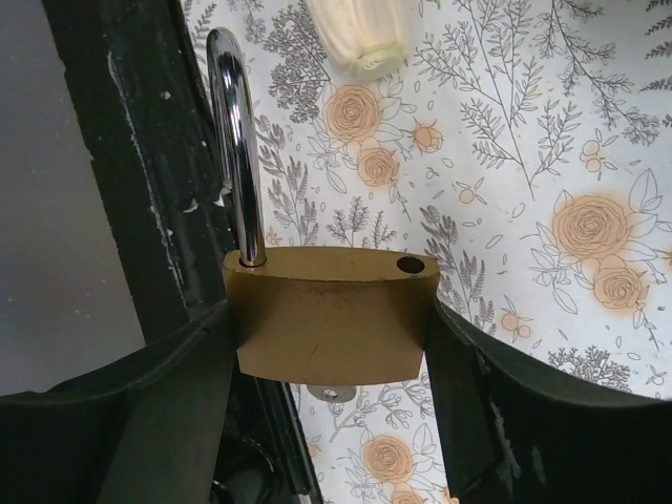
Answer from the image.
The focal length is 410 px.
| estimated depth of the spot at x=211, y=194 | 33.5 centimeters |
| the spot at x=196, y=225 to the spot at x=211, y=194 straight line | 2.9 centimeters |
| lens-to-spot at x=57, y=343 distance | 41.3 centimeters |
